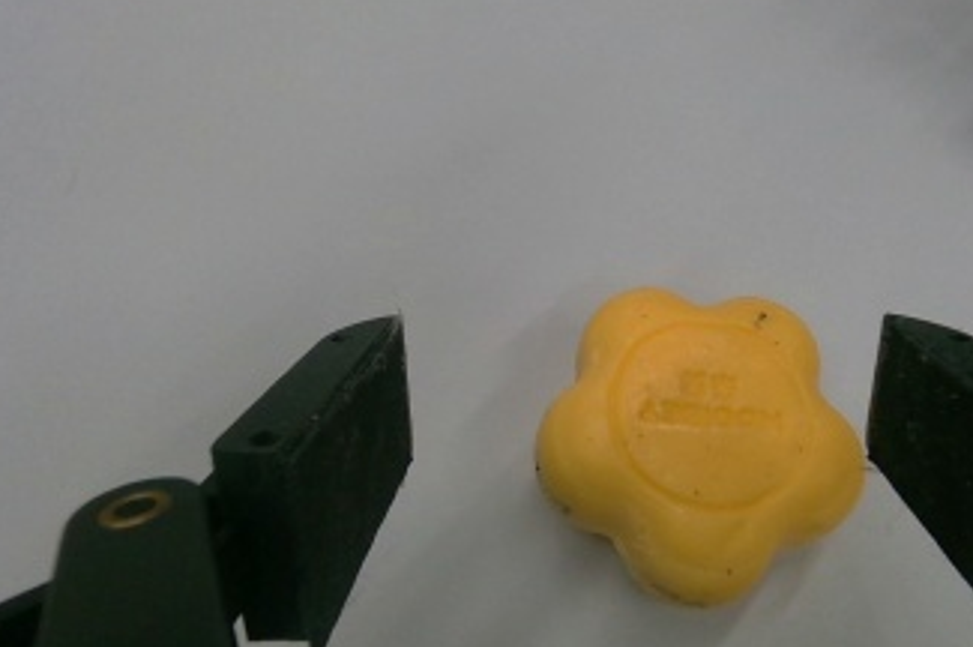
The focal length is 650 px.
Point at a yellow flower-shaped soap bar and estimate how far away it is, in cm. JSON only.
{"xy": [702, 453], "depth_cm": 12.0}
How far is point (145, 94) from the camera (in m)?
0.203
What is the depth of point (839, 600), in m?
0.141
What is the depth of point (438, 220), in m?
0.184
